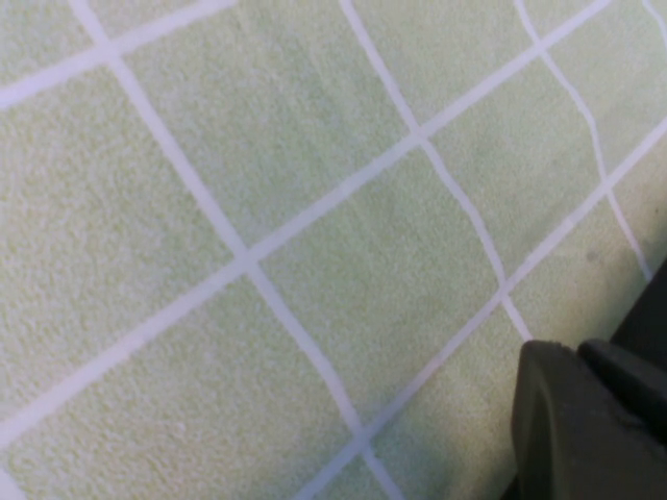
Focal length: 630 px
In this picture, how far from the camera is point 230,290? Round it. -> approximately 10 centimeters
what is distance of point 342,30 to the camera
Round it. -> approximately 12 centimeters
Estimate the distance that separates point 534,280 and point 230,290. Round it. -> approximately 7 centimeters
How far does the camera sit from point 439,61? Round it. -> approximately 13 centimeters
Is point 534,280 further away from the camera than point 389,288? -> yes
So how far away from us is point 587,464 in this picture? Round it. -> approximately 7 centimeters
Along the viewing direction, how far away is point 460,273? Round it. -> approximately 13 centimeters
